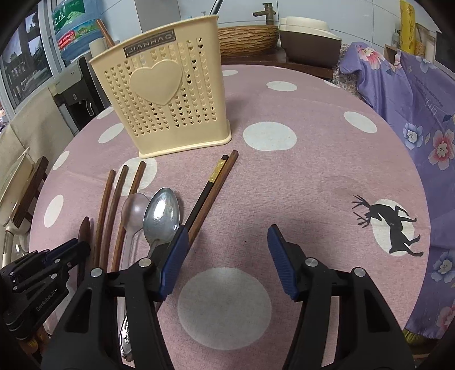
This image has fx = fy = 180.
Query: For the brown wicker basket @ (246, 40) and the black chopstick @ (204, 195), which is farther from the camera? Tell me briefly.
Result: The brown wicker basket, by depth.
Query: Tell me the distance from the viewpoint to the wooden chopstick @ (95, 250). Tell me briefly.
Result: Its depth is about 13.9 centimeters.
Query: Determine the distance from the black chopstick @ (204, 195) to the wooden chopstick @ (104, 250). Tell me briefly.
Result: roughly 12.5 centimeters
